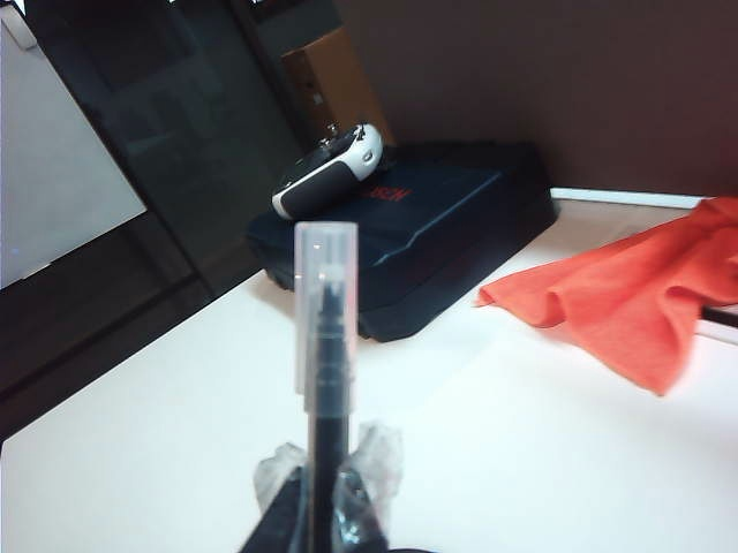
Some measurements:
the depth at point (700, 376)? 35.7 cm
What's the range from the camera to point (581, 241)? 55.9 cm
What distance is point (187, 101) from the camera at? 231.8 cm
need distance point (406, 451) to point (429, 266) 18.2 cm
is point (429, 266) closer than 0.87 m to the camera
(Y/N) Y
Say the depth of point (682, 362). 35.7 cm
